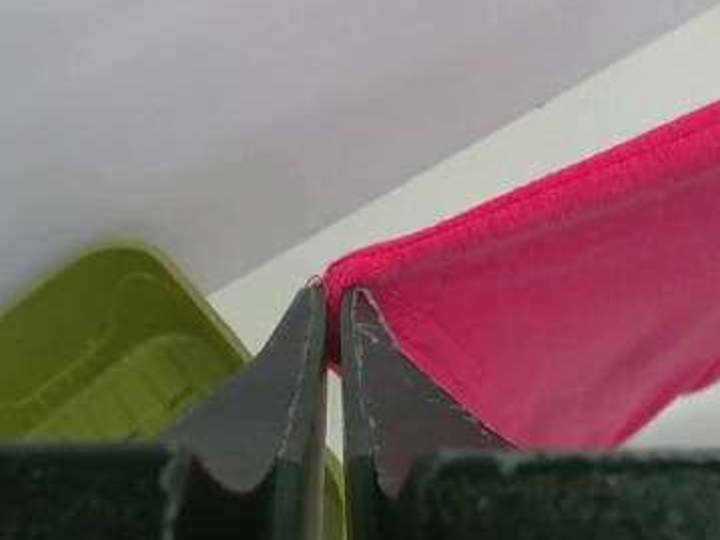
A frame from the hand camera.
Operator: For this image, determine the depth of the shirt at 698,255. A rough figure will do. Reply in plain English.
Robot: The camera is separated from the shirt at 698,255 by 180 millimetres.
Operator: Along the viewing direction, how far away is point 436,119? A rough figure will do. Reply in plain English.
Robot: From the viewpoint of this photo, point 436,119 is 815 millimetres away.
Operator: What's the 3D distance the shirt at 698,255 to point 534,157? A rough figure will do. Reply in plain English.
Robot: Between the shirt at 698,255 and point 534,157, the distance is 685 millimetres.
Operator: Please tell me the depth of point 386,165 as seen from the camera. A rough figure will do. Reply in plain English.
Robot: Point 386,165 has a depth from the camera of 828 millimetres.
